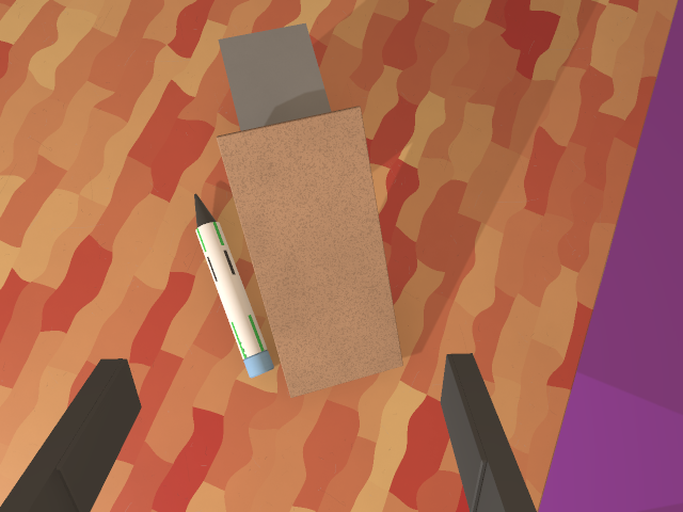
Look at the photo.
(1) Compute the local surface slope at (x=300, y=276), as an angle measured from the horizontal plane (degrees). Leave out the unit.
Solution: 32
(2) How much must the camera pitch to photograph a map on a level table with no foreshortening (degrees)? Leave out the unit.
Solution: 12
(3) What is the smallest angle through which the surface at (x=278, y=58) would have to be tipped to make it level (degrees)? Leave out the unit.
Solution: 0
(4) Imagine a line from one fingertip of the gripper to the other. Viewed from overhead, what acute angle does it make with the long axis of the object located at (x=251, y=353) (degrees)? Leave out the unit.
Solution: 68
